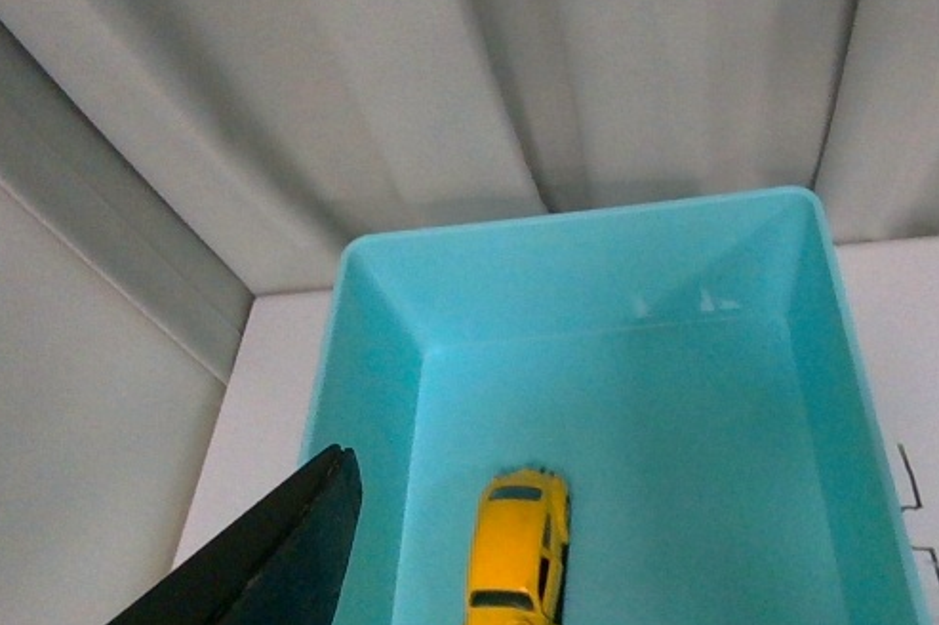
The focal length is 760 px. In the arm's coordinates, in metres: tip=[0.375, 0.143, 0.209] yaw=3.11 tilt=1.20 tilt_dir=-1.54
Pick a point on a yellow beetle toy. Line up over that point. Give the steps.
Yellow beetle toy: at (513, 584)
Spot straight below the gripper: below the image
Error right in the image ≈ -0.074 m
Error up in the image ≈ 0.061 m
Image right, in the arm's axes = (cos(yaw), sin(yaw)) = (cos(3.11), sin(3.11)) = (-1.000, 0.032)
Image up, in the arm's axes = (-sin(yaw), cos(yaw)) = (-0.032, -1.000)
Move = error right × image right + error up × image up = -0.074 × (-1.000, 0.032) + 0.061 × (-0.032, -1.000) = (0.072, -0.063) m
New position = tip + move = (0.375, 0.143) + (0.072, -0.063) = (0.447, 0.080) m
Length of the move = √(0.072² + (-0.063)²) = 0.096 m
Lined up already (within 0.02 m)? 0.096 ≥ 0.02, so no
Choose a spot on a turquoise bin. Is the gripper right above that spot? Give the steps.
Turquoise bin: at (831, 319)
Spot straight below the gripper: below the image
Error right in the image ≈ 0.075 m
Error up in the image ≈ 0.159 m
Image right, in the arm's axes = (cos(yaw), sin(yaw)) = (cos(3.11), sin(3.11)) = (-1.000, 0.032)
Image up, in the arm's axes = (-sin(yaw), cos(yaw)) = (-0.032, -1.000)
Move = error right × image right + error up × image up = 0.075 × (-1.000, 0.032) + 0.159 × (-0.032, -1.000) = (-0.080, -0.157) m
New position = tip + move = (0.375, 0.143) + (-0.080, -0.157) = (0.295, -0.014) m
Length of the move = √((-0.080)² + (-0.157)²) = 0.176 m
Lined up (within 0.02 m)? 0.176 ≥ 0.02, so no
